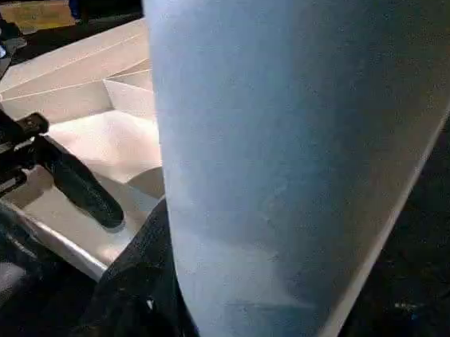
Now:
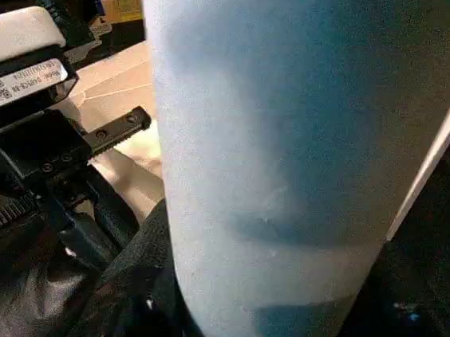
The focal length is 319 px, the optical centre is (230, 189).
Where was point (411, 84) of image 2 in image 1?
on the gripper
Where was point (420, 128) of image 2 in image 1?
on the gripper
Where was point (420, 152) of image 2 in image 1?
on the gripper
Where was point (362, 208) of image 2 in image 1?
on the gripper
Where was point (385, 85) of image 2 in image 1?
on the gripper
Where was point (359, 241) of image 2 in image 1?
on the gripper
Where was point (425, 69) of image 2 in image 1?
on the gripper
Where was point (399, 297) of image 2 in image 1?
on the gripper
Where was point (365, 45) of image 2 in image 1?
on the gripper
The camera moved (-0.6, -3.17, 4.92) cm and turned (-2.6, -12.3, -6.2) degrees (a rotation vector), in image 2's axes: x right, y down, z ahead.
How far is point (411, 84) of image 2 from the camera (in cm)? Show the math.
Match in image 1: it moves with the camera, so can't triangulate
Estimated depth ≈ 4.0 cm
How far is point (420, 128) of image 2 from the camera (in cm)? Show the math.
Match in image 1: it moves with the camera, so can't triangulate
Estimated depth ≈ 4.6 cm
